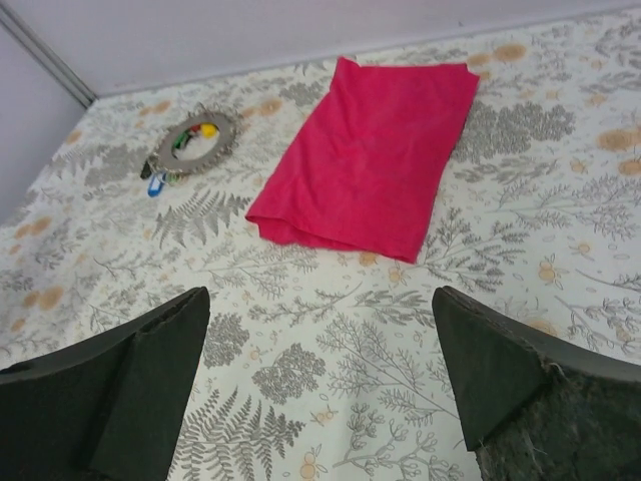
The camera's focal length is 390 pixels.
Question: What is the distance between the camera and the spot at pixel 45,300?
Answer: 55.6 centimeters

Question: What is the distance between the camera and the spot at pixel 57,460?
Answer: 6.8 centimeters

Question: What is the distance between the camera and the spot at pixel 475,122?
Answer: 48.1 centimeters

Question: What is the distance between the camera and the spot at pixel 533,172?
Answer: 41.6 centimeters

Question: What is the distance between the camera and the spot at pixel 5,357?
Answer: 51.8 centimeters

